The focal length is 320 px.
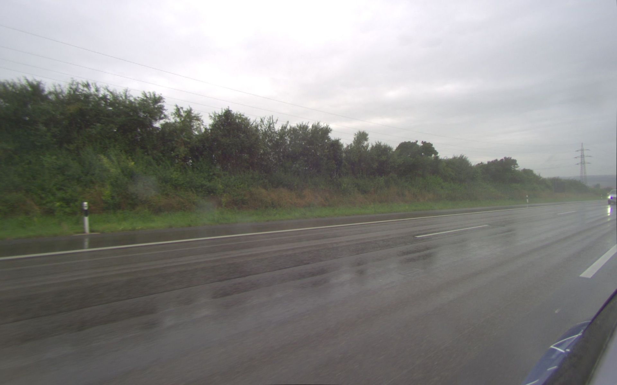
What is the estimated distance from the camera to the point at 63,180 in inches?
562

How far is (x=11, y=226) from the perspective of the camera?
11.4 meters

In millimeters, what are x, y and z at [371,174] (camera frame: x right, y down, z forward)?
(6878, -1385, 32672)

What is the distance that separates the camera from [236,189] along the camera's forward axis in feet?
62.2

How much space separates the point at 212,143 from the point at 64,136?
7866mm

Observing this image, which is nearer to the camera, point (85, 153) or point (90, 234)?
point (90, 234)

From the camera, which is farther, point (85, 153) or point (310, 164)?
point (310, 164)

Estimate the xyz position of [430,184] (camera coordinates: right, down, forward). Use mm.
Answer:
(13834, -440, 34961)

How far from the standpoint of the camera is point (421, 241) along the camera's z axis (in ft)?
29.7

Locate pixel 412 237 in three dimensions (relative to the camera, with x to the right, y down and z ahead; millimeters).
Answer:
(3299, 1435, 9772)

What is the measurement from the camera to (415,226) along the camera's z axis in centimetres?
1283

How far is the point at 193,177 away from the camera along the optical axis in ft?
60.8

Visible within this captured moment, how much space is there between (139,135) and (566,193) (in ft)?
256

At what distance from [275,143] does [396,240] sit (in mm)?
17641

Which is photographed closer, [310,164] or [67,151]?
[67,151]

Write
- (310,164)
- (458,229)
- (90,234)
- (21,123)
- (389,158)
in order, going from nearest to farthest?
(90,234), (458,229), (21,123), (310,164), (389,158)

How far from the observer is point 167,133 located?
19.8 m

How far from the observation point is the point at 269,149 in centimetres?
2441

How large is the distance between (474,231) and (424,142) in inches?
1017

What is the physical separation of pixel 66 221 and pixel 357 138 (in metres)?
23.6

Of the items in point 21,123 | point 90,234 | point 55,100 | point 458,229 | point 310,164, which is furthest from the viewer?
point 310,164

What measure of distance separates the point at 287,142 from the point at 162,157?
392 inches

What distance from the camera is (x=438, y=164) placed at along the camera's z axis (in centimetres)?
3871
